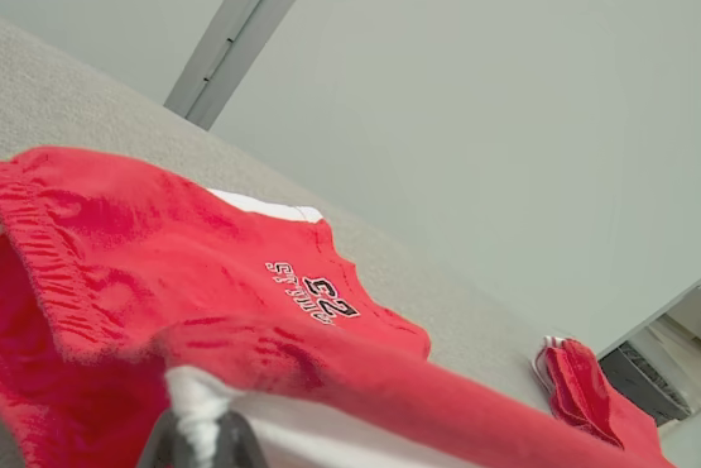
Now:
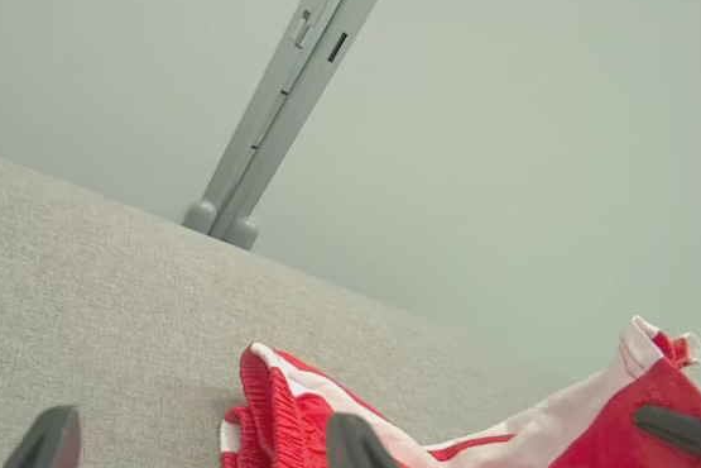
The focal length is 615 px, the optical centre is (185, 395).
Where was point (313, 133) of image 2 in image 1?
[282, 46]
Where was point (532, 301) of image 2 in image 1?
[464, 243]
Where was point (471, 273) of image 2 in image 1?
[413, 209]
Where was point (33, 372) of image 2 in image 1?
hidden
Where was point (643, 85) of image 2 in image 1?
[586, 38]
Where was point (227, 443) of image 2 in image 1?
hidden
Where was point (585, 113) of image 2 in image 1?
[532, 59]
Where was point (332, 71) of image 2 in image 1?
out of view
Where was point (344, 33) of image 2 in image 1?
out of view
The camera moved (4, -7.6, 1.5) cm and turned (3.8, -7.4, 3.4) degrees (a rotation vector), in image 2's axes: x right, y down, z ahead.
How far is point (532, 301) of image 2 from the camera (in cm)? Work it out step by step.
In image 1: (464, 243)
Lens distortion: small
Corrected for the turn = (464, 243) rotated by (-3.8, 7.4, -3.4) degrees = (552, 257)
Disparity in y = 257 − 301 = -44 px
Pixels from centre = 257 − 395 = -138 px
Depth = (focal length × move down − pixels from centre × move ahead) / disparity = (615 × (-7.6) − (-138) × 1.5) / (-44) = (-4674 − (-207)) / (-44) = -4467 / (-44) = 101.5 cm
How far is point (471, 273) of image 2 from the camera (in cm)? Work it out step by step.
In image 1: (413, 209)
Lens distortion: small
Corrected for the turn = (413, 209) rotated by (-3.8, 7.4, -3.4) degrees = (492, 227)
Disparity in y = 227 − 273 = -46 px
Pixels from centre = 227 − 395 = -168 px
Depth = (focal length × move down − pixels from centre × move ahead) / disparity = (615 × (-7.6) − (-168) × 1.5) / (-46) = (-4674 − (-252)) / (-46) = -4422 / (-46) = 96.1 cm
